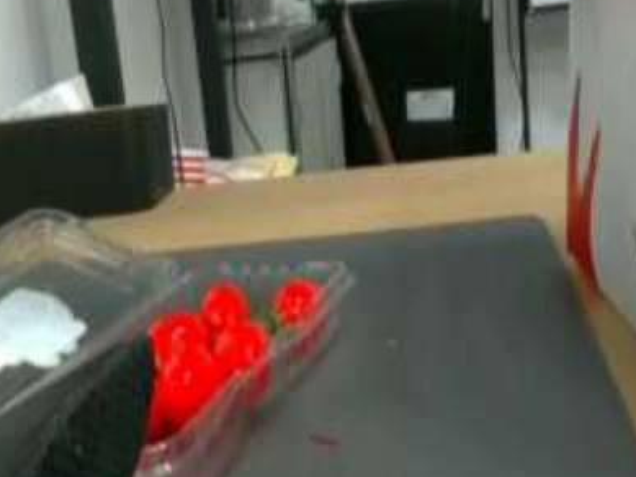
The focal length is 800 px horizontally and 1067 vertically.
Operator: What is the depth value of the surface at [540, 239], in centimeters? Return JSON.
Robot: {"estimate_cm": 57.3}
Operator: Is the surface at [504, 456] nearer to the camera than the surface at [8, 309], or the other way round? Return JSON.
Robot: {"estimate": "surface at [504, 456]"}
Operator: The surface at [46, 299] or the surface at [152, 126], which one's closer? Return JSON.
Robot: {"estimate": "surface at [46, 299]"}
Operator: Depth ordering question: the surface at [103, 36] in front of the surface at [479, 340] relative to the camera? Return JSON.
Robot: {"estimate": false}
